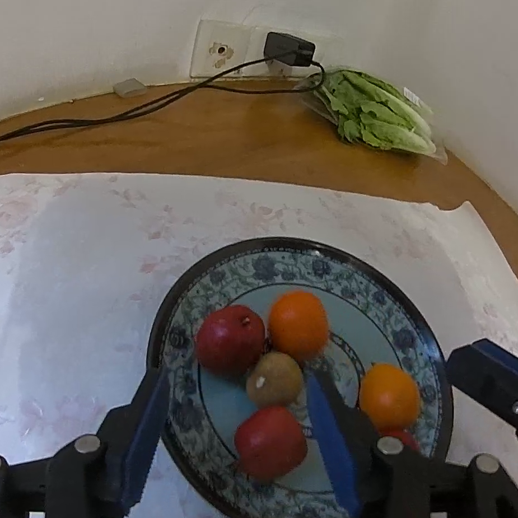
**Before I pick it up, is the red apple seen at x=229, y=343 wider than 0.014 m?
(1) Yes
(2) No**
(1)

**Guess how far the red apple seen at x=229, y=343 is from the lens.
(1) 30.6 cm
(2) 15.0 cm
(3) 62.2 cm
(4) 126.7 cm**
(2)

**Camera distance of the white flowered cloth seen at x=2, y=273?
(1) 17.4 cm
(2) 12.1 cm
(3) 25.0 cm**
(1)

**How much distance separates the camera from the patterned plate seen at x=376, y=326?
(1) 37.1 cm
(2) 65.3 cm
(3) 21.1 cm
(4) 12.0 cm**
(3)

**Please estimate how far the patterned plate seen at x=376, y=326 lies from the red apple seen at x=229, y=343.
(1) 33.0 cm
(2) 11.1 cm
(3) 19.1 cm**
(2)

